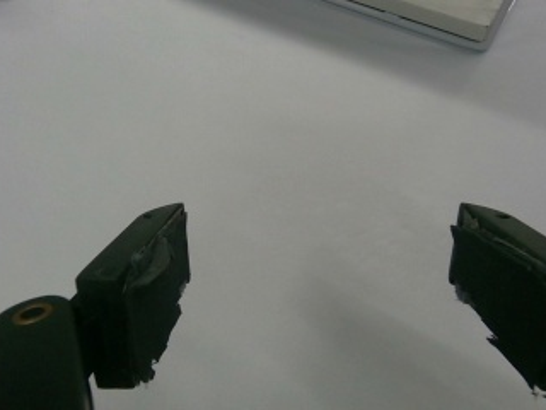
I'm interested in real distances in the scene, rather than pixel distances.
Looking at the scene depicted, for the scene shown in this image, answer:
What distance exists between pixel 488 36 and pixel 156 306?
0.754 ft

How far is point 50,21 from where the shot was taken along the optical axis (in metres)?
0.258

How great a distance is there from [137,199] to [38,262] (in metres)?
0.050

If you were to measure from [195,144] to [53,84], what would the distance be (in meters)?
0.104

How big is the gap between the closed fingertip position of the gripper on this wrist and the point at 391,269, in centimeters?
5.9

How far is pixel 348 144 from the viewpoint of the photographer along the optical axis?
0.187m

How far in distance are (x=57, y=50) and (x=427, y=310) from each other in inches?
10.32

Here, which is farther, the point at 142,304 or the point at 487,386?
the point at 487,386

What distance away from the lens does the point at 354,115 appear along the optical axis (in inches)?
7.70

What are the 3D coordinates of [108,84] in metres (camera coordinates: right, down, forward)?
(-0.097, -0.071, 0.222)

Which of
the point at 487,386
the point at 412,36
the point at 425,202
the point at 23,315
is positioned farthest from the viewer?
the point at 412,36

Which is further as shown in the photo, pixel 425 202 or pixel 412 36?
pixel 412 36

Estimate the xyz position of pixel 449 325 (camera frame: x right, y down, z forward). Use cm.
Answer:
(6.9, 4.7, 14.1)

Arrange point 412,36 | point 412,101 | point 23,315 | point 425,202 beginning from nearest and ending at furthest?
point 23,315 < point 425,202 < point 412,101 < point 412,36

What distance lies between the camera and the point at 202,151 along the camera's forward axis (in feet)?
0.630

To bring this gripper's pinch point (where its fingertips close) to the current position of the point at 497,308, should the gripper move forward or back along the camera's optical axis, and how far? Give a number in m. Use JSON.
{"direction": "back", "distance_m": 0.034}

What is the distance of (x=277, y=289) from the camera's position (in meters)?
0.153

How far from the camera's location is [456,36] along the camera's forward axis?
21.2 cm

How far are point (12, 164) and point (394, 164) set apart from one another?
0.638 feet

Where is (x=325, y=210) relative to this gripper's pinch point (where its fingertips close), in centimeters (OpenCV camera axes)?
(1.1, -0.4, 5.7)

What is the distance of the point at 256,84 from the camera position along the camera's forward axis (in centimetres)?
21.3

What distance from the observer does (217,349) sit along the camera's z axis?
0.471ft

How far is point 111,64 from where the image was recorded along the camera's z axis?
0.759ft

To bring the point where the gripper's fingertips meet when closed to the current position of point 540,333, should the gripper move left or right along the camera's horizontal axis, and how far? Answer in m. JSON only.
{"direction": "right", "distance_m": 0.036}

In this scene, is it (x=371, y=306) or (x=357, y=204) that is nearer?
(x=371, y=306)

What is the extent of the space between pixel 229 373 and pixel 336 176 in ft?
0.320

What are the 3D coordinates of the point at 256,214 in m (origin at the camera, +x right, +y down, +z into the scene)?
(-0.007, 0.004, 0.171)
